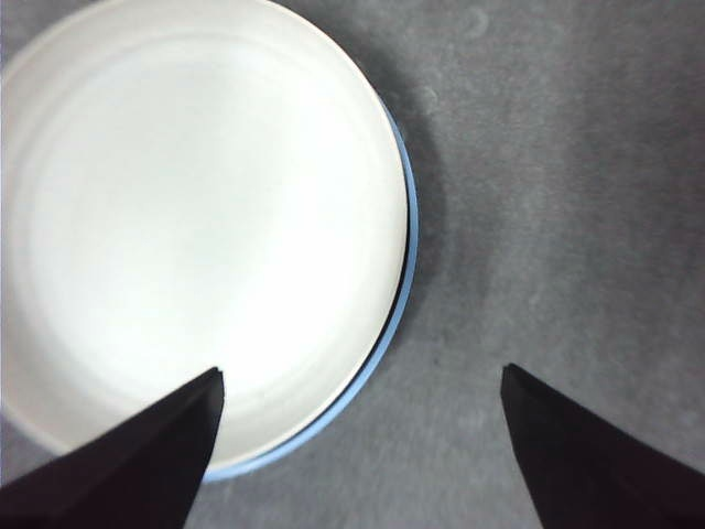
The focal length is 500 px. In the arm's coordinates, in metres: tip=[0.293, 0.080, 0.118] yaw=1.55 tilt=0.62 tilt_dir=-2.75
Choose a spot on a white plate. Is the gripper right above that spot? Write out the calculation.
White plate: at (204, 192)
Spot straight below the gripper: (420, 374)
Offset right in the picture ≈ -0.101 m
Offset up in the picture ≈ 0.083 m
Picture right, in the arm's axes = (cos(yaw), sin(yaw)) = (cos(1.55), sin(1.55)) = (0.021, 1.000)
Picture up, in the arm's axes = (-sin(yaw), cos(yaw)) = (-1.000, 0.021)
Move = offset right × picture right + offset up × picture up = -0.101 × (0.021, 1.000) + 0.083 × (-1.000, 0.021) = (-0.085, -0.099) m
Target = tip + move = (0.293, 0.080) + (-0.085, -0.099) = (0.208, -0.019) m
Length of the move = √((-0.085)² + (-0.099)²) = 0.130 m
Lined up (within 0.02 m)? 0.130 ≥ 0.02, so no
